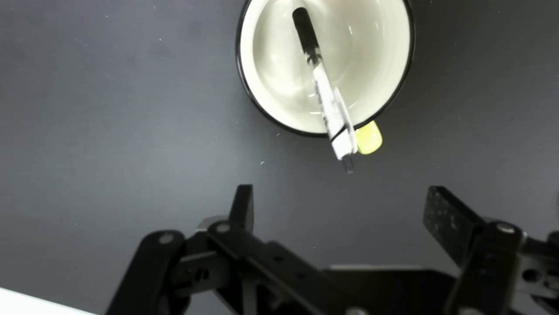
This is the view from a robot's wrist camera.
Operator: am i right that the yellow cup seen at x=375, y=66 is further from camera than point x=35, y=253
Write 1 for yes and 0 for no.
Robot: 0
Operator: am i right that point x=74, y=158 is further from camera than point x=196, y=247
Write 1 for yes and 0 for no.
Robot: 1
Operator: am i right that point x=103, y=224 is further from camera than point x=81, y=95
Write 1 for yes and 0 for no.
Robot: 1
Operator: Where along the depth axis is point x=224, y=138, counting from the camera? (Unit: m)
Robot: Roughly 0.274 m from the viewpoint.
Operator: What's the camera's distance to the black table seen at x=109, y=144? (Unit: m)
Robot: Roughly 0.270 m.
Operator: Point x=248, y=179: less than 0.2 m from camera? Write 1 for yes and 0 for no.
Robot: 0
